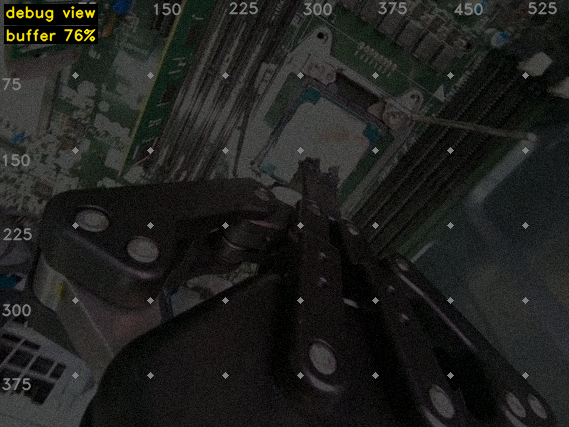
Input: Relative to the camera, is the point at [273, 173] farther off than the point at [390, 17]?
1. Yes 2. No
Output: 1. Yes
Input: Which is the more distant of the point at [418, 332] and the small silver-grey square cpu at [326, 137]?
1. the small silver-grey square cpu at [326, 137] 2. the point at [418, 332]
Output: 1. the small silver-grey square cpu at [326, 137]
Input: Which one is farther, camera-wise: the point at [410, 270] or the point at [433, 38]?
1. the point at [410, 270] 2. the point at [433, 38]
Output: 2. the point at [433, 38]
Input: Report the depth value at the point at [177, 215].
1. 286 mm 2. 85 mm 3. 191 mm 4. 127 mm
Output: 2. 85 mm
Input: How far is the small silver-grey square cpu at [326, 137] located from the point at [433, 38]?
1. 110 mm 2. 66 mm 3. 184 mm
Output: 2. 66 mm
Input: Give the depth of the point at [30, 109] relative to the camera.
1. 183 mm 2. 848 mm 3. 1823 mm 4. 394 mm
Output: 1. 183 mm
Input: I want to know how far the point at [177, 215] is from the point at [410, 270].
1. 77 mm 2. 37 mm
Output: 1. 77 mm
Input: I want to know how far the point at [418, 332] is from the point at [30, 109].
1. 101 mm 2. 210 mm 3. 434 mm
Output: 2. 210 mm
